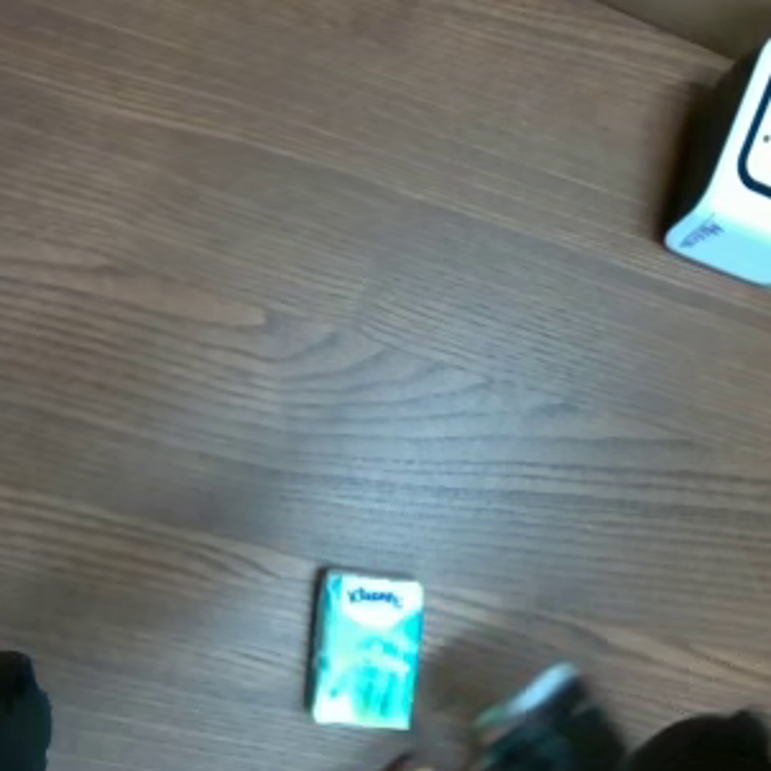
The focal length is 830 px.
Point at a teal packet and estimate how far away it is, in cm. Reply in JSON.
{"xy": [368, 631], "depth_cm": 41.9}
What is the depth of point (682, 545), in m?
0.50
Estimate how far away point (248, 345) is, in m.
0.45
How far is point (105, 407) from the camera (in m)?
0.42
